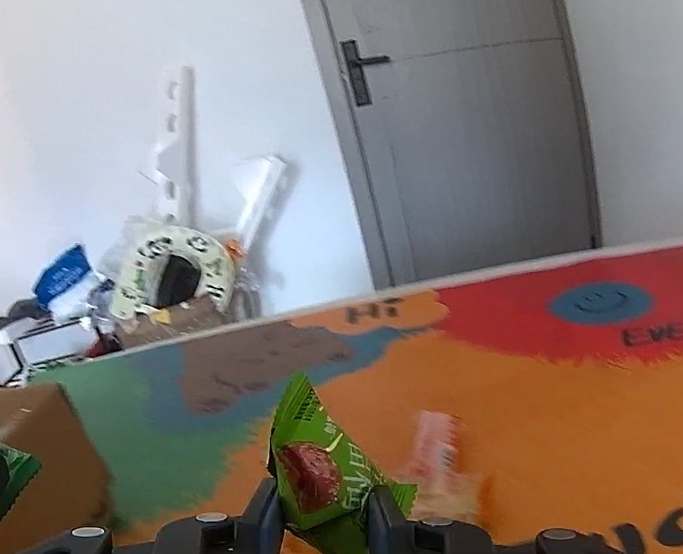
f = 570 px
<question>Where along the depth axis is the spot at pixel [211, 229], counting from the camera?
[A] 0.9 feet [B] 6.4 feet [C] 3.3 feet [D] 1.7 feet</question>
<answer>B</answer>
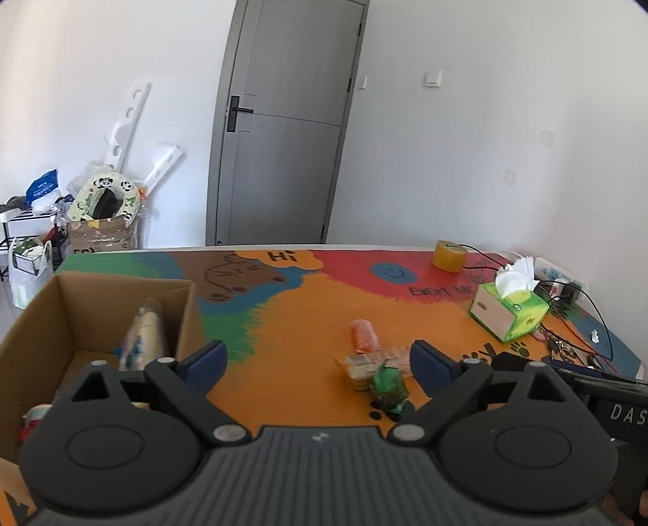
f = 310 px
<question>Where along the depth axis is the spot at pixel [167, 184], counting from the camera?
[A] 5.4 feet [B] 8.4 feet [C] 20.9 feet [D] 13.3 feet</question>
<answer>A</answer>
